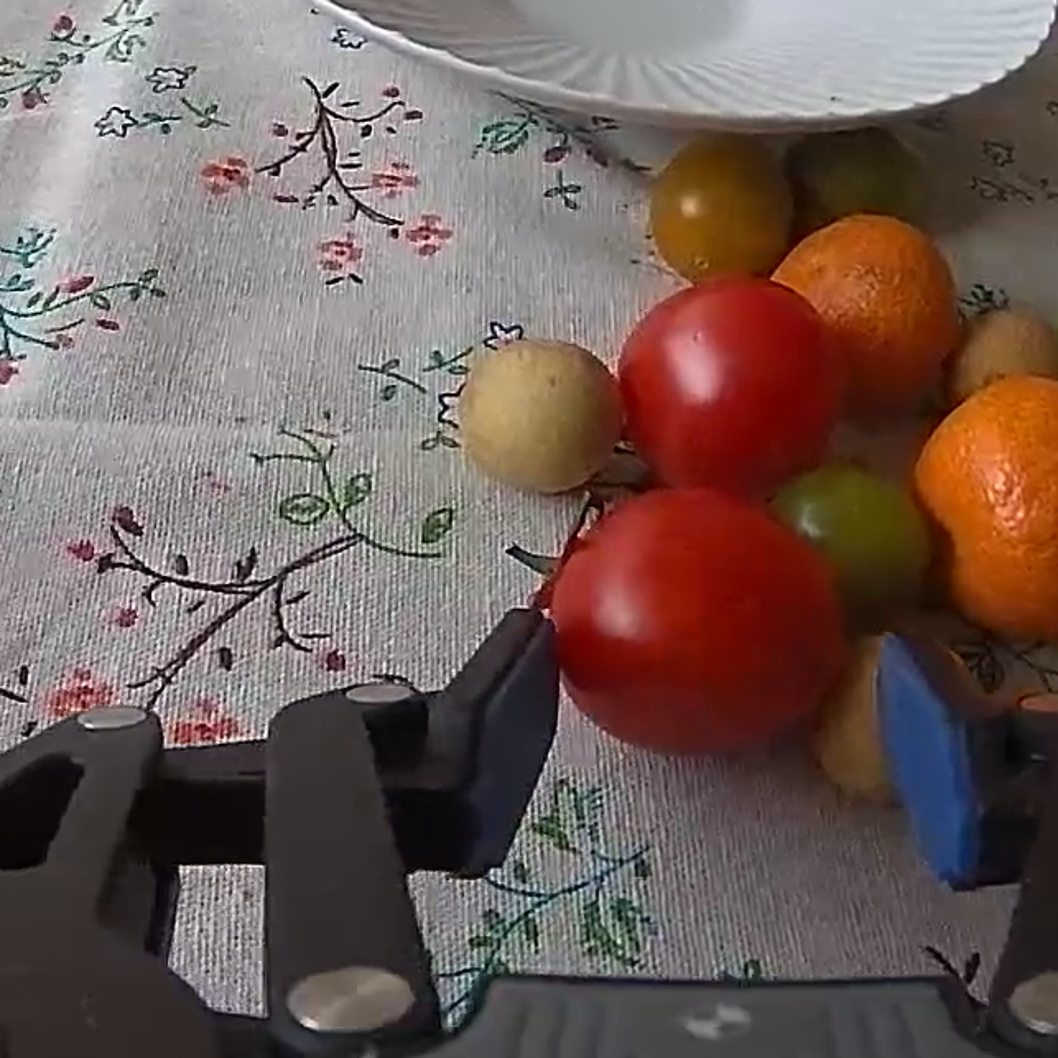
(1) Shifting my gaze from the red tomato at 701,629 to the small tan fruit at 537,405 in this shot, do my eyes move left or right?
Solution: Left
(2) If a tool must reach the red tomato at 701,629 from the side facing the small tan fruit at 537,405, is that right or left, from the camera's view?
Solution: Left
